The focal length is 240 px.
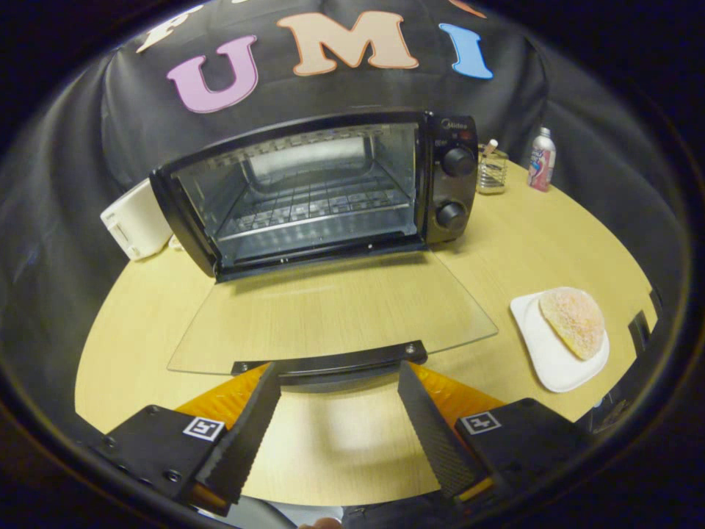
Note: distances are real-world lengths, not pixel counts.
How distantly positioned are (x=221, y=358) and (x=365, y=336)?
0.153 metres

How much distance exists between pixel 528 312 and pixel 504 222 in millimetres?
223

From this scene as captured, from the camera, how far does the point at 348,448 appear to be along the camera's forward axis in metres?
0.135

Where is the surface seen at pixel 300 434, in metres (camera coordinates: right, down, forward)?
(-0.040, 0.160, 0.146)

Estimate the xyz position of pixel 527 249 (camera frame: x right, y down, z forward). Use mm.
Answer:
(269, -30, 297)

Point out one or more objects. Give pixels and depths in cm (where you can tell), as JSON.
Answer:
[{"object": "black toaster oven", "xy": [334, 183]}, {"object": "white plate", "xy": [543, 353]}, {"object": "small glass jar", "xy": [492, 171]}, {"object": "white toaster", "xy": [137, 219], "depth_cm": 32.4}, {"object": "round sugared flat bread", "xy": [573, 319]}, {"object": "wire rack", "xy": [313, 202]}]

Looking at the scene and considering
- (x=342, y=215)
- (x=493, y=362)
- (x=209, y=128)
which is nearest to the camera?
(x=493, y=362)

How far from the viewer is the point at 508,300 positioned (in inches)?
9.23

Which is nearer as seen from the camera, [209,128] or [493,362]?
[493,362]

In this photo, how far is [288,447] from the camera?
0.135m

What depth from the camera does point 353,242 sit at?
27.5cm

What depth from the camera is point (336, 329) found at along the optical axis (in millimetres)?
230

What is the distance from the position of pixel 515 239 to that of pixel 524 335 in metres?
0.202

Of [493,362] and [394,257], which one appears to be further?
[394,257]

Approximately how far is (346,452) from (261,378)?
10.8 centimetres

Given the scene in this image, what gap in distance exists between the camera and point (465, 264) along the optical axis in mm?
285

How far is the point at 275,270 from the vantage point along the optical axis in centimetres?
26.7

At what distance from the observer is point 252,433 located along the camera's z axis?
7.2cm
